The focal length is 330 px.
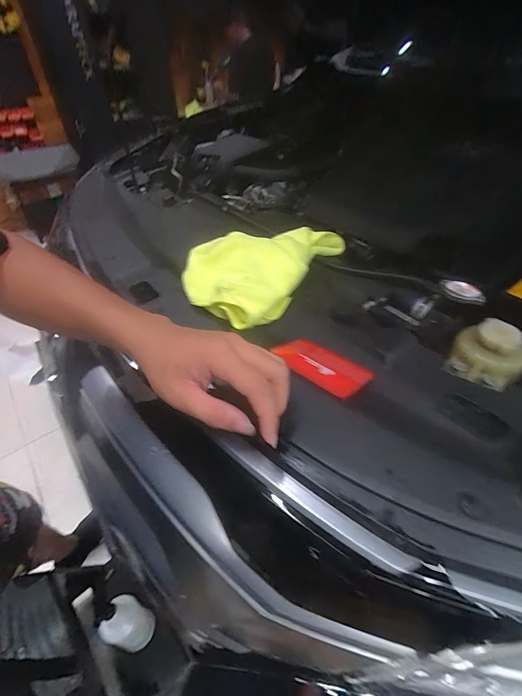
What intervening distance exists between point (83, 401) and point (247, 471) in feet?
0.97

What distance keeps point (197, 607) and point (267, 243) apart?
1.469 feet

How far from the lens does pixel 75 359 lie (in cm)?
46.8

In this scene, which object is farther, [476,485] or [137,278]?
[137,278]

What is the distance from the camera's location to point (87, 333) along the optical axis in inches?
13.15

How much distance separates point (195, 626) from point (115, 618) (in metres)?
0.55

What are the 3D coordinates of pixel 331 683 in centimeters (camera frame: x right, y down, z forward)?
(5.7, 27.2, 26.6)

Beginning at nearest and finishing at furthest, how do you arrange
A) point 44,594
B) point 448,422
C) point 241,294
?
point 448,422, point 241,294, point 44,594

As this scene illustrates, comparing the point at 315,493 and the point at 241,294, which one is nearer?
the point at 315,493

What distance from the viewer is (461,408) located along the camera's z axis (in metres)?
0.33

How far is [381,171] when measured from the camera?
741mm

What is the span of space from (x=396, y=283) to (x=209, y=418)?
35.6 cm

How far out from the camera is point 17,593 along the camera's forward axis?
2.397 ft

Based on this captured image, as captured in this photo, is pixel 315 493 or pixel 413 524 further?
pixel 315 493

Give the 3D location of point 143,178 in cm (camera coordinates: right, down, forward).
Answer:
(-31.1, -44.8, 87.0)

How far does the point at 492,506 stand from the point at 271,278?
1.093ft

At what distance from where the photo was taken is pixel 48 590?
2.488 ft

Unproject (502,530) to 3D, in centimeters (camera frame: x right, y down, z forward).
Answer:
(17.0, 12.8, 23.1)

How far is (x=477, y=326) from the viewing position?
0.38 metres

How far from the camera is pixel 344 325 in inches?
16.94

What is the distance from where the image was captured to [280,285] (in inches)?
17.57

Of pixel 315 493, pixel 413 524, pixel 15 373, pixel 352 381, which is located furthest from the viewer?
pixel 15 373

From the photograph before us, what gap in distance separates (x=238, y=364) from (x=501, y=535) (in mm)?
223
